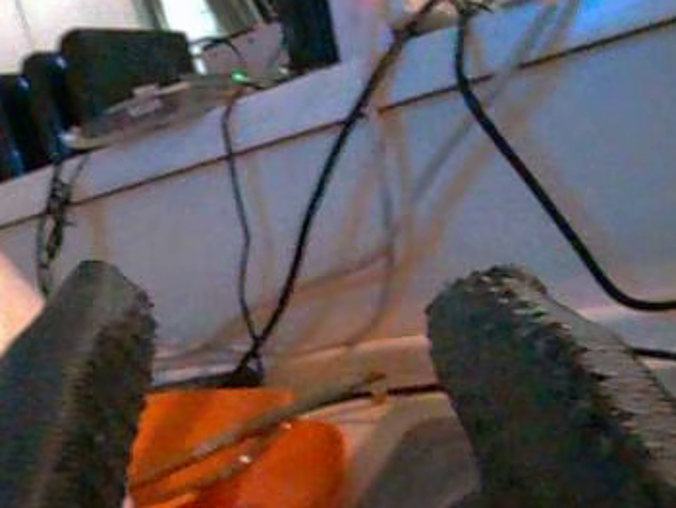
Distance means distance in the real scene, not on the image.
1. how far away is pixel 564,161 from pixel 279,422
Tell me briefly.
The distance is about 0.234 meters.
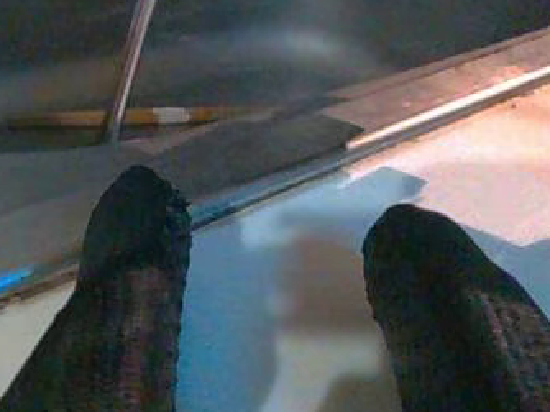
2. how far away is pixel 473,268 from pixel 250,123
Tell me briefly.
The distance is about 0.081 meters.
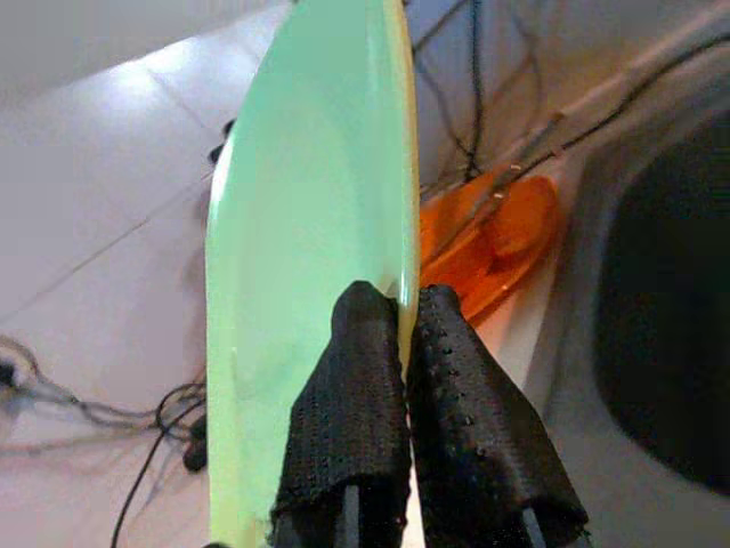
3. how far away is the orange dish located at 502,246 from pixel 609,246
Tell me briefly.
The distance is about 0.098 meters.
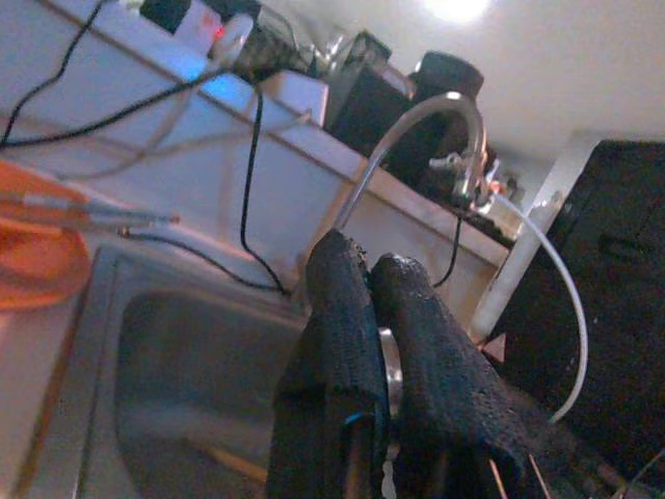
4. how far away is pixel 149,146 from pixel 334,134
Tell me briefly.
The distance is about 0.309 meters.
